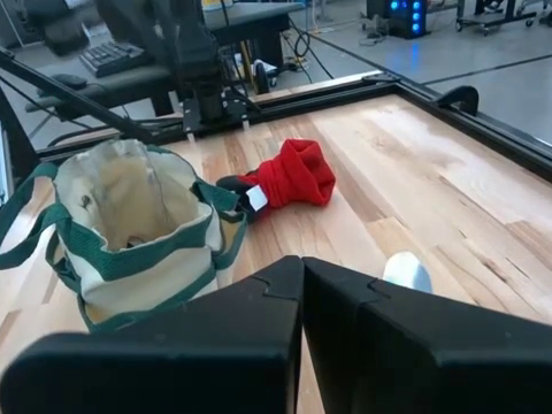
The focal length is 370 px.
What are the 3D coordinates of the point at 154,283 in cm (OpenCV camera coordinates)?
(-7.3, 4.6, 22.4)

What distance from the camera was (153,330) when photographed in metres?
0.048

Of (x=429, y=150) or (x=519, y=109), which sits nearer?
(x=429, y=150)

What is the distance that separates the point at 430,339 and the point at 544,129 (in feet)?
9.401

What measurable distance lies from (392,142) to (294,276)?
54.8 centimetres

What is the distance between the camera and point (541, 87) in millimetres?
2875

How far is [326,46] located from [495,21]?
1911 millimetres

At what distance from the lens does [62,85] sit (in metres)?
0.630

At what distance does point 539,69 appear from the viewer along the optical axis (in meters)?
3.161

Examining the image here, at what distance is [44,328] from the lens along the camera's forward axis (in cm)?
35.8

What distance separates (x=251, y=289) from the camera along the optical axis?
0.232ft

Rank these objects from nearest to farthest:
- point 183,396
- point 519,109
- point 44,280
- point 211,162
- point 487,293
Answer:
1. point 183,396
2. point 487,293
3. point 44,280
4. point 211,162
5. point 519,109

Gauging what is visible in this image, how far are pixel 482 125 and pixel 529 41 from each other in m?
4.217

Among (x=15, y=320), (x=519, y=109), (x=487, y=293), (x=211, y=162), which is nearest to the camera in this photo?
(x=487, y=293)

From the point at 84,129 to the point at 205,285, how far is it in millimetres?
742

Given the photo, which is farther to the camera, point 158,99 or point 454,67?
point 454,67

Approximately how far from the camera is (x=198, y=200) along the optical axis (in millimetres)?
249

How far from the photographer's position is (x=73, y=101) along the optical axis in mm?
637

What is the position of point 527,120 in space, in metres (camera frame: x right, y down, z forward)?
(1.637, -0.565, 2.479)

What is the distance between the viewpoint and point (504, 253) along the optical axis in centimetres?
35.9

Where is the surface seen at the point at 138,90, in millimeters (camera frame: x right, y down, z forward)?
(-357, -302, 963)

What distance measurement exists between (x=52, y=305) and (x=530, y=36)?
16.351 ft
